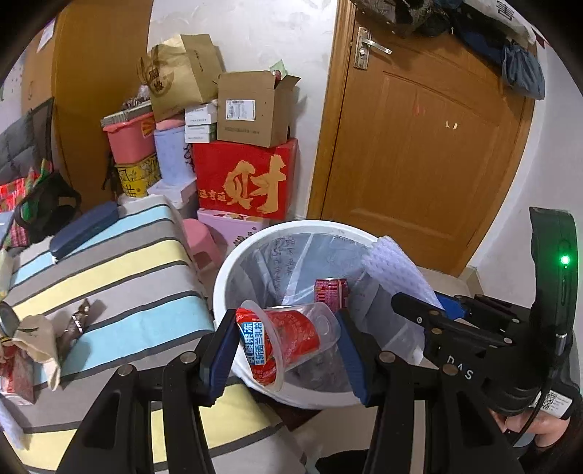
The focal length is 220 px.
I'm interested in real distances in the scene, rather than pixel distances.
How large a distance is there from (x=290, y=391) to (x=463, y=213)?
3.445 feet

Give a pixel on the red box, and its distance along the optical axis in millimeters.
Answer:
(245, 180), 816 millimeters

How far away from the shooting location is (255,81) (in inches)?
21.19

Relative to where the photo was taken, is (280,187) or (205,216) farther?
(205,216)

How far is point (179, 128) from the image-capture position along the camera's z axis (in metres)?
0.699

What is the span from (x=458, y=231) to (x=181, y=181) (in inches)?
50.71

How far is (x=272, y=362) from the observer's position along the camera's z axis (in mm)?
94

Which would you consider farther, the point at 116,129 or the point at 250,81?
the point at 116,129

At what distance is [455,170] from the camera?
672 millimetres

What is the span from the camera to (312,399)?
0.146m

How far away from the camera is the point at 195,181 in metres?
0.866

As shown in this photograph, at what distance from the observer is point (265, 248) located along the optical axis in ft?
0.965

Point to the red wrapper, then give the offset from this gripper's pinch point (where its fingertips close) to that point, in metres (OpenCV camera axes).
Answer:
(262, 346), offset (-0.012, 0.006, -0.034)

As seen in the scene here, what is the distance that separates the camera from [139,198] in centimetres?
85.4

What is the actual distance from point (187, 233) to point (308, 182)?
548mm

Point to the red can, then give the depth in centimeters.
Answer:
[330, 292], 30.7 centimeters

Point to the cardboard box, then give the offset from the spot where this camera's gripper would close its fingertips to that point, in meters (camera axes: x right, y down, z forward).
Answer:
(251, 109), offset (-0.123, -0.511, 0.480)

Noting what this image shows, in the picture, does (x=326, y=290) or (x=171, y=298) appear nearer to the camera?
(x=171, y=298)

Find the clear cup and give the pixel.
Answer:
[291,339]

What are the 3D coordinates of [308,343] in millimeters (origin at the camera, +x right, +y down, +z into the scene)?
(9, 43, 103)

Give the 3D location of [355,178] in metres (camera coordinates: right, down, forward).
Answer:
(0.268, -0.311, 0.839)

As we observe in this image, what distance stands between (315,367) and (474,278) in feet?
3.982
